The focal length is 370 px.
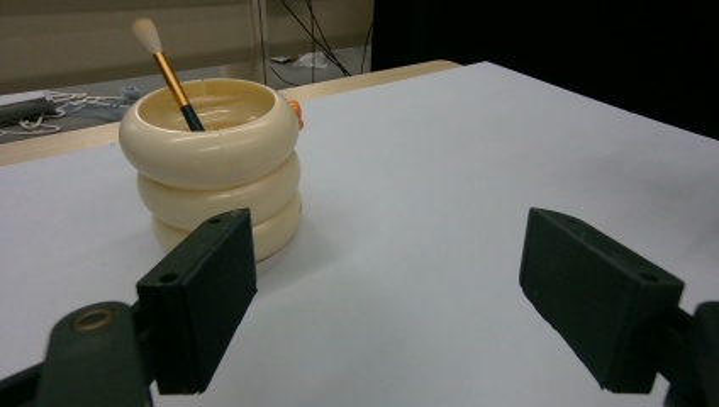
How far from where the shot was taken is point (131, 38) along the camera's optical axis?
1.34 metres

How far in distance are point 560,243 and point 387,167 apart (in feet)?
0.93

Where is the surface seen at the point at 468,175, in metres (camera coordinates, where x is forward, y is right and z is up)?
(0.364, 0.108, 0.028)

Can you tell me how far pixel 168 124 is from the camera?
0.24 metres

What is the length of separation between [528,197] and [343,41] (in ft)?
5.49

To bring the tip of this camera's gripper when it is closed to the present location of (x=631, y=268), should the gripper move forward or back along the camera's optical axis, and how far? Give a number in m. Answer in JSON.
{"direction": "back", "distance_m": 0.045}

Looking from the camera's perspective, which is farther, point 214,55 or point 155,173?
point 214,55

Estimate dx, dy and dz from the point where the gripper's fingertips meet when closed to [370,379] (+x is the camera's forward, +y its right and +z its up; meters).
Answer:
(0.080, -0.004, -0.085)

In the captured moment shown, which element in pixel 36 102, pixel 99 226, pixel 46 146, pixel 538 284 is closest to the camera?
pixel 538 284

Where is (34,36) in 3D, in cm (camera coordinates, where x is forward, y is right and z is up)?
(118.4, -105.0, 54.2)

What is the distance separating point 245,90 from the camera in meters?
0.26

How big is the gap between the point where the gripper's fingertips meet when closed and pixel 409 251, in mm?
165

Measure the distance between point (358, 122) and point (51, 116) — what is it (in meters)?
2.09

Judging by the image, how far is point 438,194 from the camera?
1.098ft

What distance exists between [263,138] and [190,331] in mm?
151

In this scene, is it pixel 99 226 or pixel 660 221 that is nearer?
pixel 99 226

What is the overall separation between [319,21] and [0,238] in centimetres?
166.1

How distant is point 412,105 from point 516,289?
0.31m

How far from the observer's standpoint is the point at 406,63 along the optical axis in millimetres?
1447

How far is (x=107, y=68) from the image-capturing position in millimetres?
1354

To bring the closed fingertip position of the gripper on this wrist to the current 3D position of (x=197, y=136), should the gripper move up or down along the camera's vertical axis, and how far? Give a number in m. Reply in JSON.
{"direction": "up", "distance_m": 0.042}

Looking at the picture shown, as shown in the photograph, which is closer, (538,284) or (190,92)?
(538,284)

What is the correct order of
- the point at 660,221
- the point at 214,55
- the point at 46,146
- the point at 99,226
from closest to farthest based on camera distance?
1. the point at 99,226
2. the point at 660,221
3. the point at 46,146
4. the point at 214,55

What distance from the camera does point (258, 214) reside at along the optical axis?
0.23 m

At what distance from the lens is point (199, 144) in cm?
18.7

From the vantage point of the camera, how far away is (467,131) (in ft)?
1.45

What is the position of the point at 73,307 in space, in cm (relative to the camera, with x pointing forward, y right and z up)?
(21.4, -16.8, -6.1)
